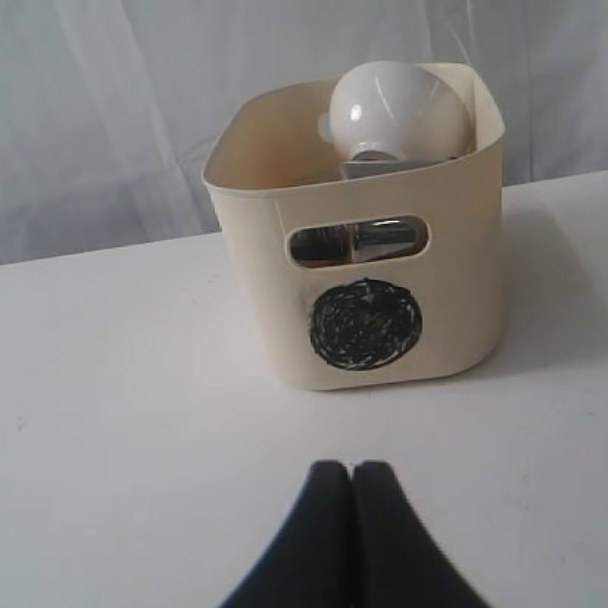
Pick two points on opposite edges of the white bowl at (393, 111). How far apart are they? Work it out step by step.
Physical size ≈ 10.2 cm
Edge pixels: (330, 110), (467, 112)
Size in the image = √((467 - 330)² + (112 - 110)²) = 137 px
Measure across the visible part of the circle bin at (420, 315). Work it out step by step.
Physical size ≈ 15.5 cm
Edge pixels: (230, 252), (499, 210)
Size in the image = √((499 - 230)² + (252 - 210)²) = 272 px
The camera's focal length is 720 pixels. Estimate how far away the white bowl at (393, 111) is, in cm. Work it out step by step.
Distance = focal length · physical size / size in the image = 720 · 10.2 / 137 = 53.6 cm
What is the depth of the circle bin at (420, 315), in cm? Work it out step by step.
Distance = focal length · physical size / size in the image = 720 · 15.5 / 272 = 41.0 cm
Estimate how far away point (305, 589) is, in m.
0.079
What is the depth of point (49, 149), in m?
0.766
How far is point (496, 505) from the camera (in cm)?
35.5
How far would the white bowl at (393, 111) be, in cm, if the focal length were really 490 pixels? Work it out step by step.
Distance = focal length · physical size / size in the image = 490 · 10.2 / 137 = 36.5 cm
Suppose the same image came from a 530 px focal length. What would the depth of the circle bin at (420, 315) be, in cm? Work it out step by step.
Distance = focal length · physical size / size in the image = 530 · 15.5 / 272 = 30.2 cm
